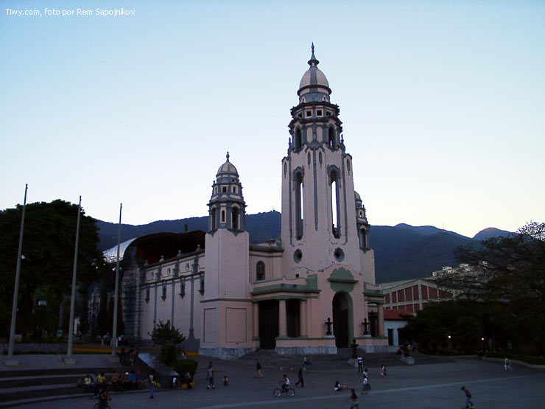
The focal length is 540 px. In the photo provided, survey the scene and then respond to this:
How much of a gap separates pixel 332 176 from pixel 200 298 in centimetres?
1769

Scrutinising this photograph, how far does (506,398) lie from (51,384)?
2146 centimetres

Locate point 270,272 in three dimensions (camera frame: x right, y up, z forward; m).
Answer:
(-0.18, -6.63, 52.47)

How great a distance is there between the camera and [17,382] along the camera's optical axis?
82.9 ft

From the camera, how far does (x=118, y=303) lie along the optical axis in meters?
65.9

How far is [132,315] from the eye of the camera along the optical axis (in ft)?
214

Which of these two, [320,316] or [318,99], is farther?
[318,99]

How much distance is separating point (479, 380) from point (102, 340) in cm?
4358

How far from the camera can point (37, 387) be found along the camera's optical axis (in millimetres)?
25391

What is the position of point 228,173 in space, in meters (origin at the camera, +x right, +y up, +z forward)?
(-4.21, 2.97, 51.56)

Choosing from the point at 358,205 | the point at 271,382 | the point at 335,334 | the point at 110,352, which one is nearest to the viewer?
the point at 271,382

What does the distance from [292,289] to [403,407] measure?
2515 cm

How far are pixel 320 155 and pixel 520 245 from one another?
19437 mm

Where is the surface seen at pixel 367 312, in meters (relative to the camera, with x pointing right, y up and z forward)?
(8.71, -9.96, 49.34)

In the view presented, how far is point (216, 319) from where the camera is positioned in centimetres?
4684

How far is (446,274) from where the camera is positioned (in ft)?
175

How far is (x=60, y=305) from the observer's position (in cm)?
6181

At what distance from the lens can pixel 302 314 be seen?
46062 millimetres

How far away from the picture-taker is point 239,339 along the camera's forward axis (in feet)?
155

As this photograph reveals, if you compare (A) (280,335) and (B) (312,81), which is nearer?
(A) (280,335)

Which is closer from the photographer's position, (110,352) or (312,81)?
(110,352)

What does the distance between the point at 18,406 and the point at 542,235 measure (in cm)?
4060

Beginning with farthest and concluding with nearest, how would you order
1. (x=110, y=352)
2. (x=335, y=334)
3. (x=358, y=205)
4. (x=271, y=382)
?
(x=358, y=205) > (x=335, y=334) > (x=110, y=352) > (x=271, y=382)
